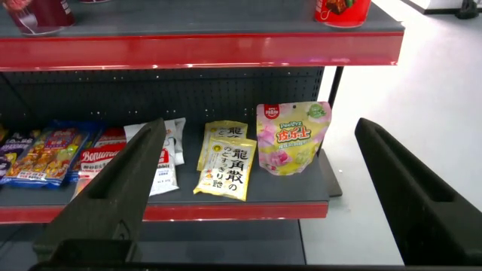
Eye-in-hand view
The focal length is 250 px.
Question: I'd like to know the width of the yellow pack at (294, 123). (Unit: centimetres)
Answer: About 16.2 centimetres.

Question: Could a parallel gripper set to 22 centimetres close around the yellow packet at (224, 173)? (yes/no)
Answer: Yes.

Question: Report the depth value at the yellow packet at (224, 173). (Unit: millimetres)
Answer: About 643 millimetres.

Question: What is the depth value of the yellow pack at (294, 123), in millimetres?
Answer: About 573 millimetres.

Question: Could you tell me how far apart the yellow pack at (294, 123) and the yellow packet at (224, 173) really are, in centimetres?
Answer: About 22.0 centimetres.

